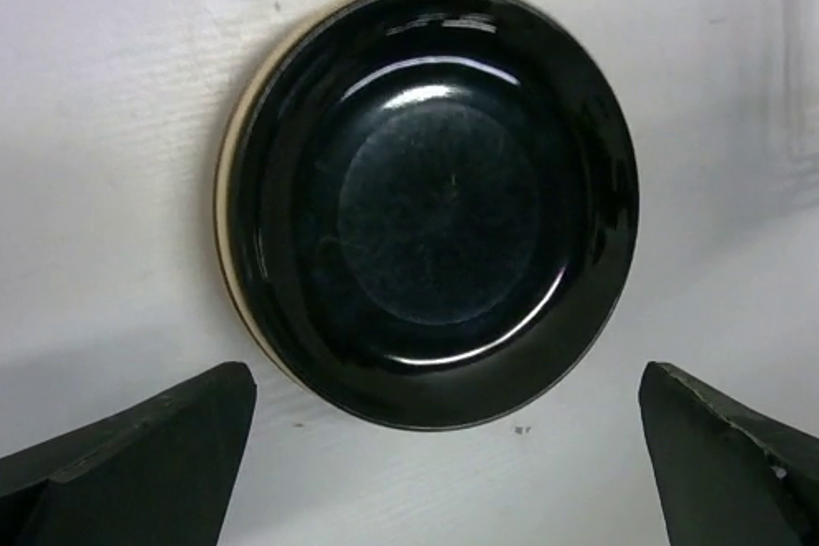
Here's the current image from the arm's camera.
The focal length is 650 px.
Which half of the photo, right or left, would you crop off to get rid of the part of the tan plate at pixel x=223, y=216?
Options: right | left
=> left
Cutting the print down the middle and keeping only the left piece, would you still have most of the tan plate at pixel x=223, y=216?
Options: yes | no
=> yes
